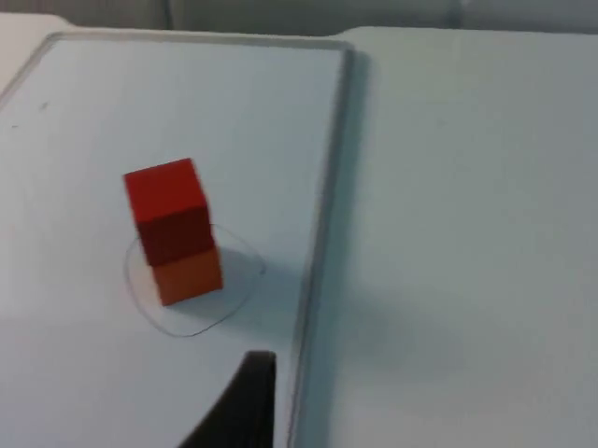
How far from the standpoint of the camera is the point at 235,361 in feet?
1.376

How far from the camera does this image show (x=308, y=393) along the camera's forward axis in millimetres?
405

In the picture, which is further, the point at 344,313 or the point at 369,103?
the point at 369,103

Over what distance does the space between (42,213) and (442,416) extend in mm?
387

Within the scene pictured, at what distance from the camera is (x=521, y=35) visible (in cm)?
69.4

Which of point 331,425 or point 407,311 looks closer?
point 331,425

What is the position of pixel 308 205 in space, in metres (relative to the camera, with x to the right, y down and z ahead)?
(0.010, -0.032, 0.518)

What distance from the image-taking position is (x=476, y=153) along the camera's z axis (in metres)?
0.559

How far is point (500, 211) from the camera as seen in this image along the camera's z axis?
50.8 cm

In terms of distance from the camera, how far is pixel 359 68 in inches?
26.18

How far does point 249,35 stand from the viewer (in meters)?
0.711

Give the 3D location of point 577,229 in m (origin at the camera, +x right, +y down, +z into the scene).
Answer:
(0.238, -0.010, 0.490)

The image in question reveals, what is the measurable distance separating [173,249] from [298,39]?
1.295ft

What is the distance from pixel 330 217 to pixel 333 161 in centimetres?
7.1

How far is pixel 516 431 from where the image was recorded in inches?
14.96

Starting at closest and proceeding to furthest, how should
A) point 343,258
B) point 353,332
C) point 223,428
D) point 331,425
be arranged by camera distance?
point 223,428, point 331,425, point 353,332, point 343,258

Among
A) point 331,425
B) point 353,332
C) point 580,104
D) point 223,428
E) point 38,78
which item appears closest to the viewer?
point 223,428

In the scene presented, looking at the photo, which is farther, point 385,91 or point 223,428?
point 385,91

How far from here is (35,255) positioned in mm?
494

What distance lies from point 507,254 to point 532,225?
0.042 meters

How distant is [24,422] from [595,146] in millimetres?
548

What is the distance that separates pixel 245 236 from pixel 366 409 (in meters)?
0.183

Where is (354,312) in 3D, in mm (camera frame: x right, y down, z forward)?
(44, 57, 447)
